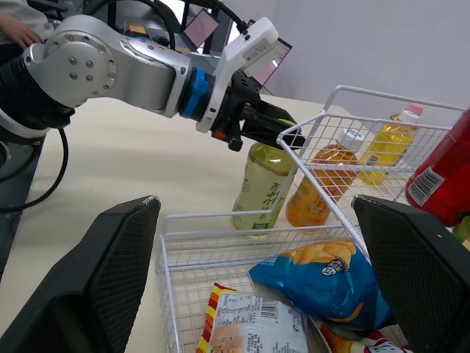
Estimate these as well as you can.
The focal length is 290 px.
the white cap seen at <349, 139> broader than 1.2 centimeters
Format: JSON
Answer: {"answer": true}
